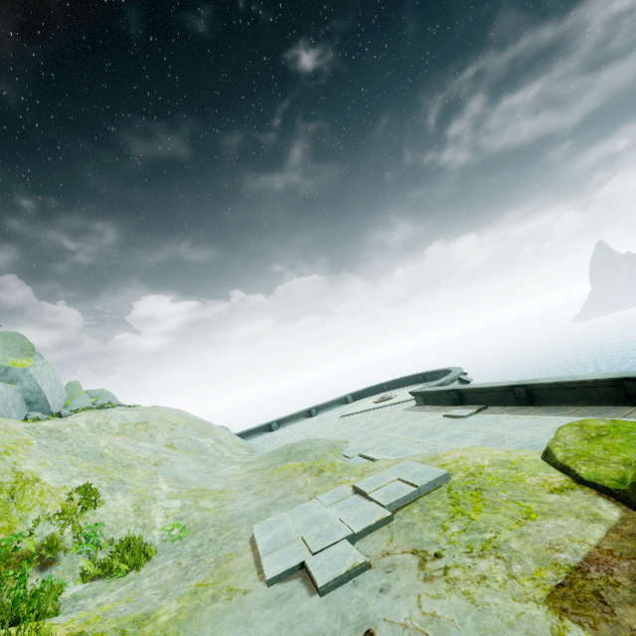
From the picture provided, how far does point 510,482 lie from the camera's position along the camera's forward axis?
5.85 metres

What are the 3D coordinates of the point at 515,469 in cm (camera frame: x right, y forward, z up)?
(389, 627, -299)

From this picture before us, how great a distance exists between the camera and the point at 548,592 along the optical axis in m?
3.40

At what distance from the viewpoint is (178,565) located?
6578 millimetres

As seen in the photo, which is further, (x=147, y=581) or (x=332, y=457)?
(x=332, y=457)

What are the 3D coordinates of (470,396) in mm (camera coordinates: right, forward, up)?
(7154, 14914, -3659)

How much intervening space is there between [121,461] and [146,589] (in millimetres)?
6826

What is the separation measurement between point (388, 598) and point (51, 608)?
571 cm

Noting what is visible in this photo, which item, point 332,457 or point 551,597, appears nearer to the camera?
point 551,597

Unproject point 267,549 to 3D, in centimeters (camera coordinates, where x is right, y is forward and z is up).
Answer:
(-94, 593, -431)

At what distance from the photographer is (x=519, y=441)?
9.12 metres

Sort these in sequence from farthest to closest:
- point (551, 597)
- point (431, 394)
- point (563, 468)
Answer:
1. point (431, 394)
2. point (563, 468)
3. point (551, 597)

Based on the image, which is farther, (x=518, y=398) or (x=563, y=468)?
(x=518, y=398)

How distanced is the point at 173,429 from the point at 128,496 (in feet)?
32.5

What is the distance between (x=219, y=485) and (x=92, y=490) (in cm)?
379

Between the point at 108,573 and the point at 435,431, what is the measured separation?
10.9m

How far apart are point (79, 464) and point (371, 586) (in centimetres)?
1009

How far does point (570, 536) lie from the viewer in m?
4.09

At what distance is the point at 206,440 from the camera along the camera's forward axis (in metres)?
19.2

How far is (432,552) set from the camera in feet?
15.2

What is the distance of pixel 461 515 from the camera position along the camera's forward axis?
5.31 metres

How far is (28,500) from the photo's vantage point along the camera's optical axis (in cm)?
789

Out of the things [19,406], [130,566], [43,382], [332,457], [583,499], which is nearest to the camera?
[583,499]
